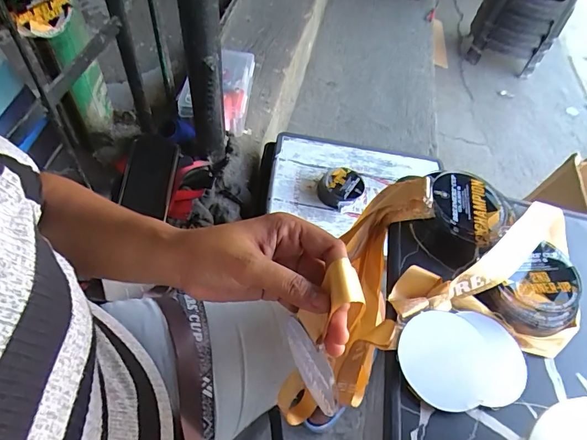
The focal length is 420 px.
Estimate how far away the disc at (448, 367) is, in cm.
31.9
